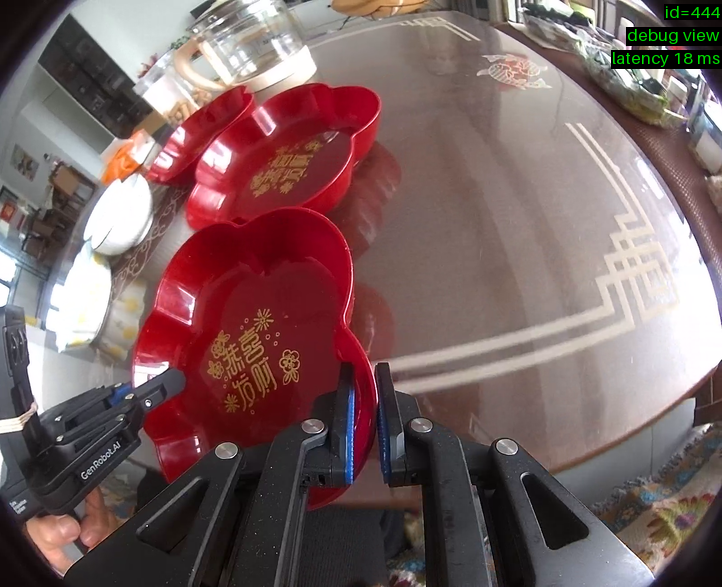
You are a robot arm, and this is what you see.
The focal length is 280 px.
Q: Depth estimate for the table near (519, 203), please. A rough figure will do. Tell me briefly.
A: I'd say 15 centimeters.
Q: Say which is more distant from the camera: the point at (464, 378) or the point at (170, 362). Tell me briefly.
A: The point at (170, 362) is further away.
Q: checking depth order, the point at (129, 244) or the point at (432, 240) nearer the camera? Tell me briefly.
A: Looks like the point at (432, 240).
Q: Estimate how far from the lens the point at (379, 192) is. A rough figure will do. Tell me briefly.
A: About 19 centimeters from the camera.
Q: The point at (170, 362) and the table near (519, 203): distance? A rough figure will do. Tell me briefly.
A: My estimate is 26 centimeters.
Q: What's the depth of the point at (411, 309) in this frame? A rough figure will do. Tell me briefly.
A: Its depth is about 16 centimeters.
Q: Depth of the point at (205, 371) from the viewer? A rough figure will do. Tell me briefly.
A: Depth: 16 centimeters.
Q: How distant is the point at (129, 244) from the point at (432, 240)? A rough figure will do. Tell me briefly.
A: I get 34 centimeters.
